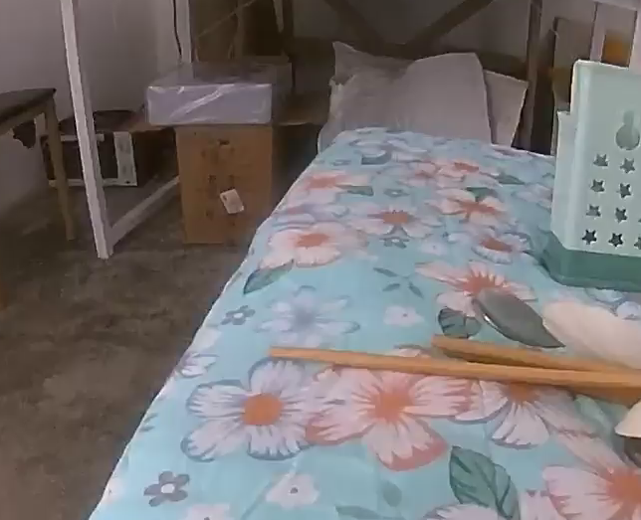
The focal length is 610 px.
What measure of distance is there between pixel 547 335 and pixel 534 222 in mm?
156

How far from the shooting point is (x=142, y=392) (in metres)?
1.008

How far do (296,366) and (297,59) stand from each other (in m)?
2.044

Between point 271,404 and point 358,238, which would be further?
point 358,238

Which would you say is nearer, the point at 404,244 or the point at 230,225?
the point at 404,244

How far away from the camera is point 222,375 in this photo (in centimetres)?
27.1

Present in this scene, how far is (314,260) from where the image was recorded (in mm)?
352

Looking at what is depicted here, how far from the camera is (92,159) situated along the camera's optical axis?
1326mm

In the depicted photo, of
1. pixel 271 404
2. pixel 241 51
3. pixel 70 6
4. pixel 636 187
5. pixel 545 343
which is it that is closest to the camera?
pixel 271 404

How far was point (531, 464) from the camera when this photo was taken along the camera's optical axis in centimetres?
21.2

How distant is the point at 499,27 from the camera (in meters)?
1.829

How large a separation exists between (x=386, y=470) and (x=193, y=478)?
7.1cm

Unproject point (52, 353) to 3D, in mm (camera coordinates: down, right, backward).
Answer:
(161, -520, -1103)

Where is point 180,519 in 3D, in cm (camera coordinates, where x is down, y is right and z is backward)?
(8.8, -4.9, -19.4)

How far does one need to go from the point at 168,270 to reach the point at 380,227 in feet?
3.422

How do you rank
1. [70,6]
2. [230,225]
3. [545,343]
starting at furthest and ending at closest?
[230,225]
[70,6]
[545,343]

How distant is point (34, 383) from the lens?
1025 millimetres

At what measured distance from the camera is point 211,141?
1.361 m

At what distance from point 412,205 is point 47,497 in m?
0.698

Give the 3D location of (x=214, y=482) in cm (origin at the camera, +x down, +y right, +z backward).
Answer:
(7.9, -3.9, -20.8)

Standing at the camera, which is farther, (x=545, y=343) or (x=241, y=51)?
(x=241, y=51)

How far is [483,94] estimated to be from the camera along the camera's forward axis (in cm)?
153.7

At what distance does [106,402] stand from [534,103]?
134.3 centimetres
